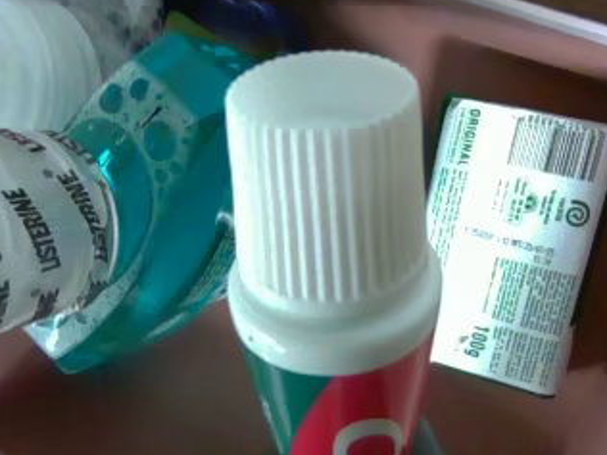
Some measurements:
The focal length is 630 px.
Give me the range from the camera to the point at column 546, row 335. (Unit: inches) 7.3
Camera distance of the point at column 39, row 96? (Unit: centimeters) 13.6
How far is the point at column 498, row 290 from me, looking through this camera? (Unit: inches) 7.4
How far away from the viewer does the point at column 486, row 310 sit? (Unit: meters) 0.191
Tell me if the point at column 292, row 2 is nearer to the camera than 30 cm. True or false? True.
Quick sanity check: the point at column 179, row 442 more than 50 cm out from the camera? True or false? False.
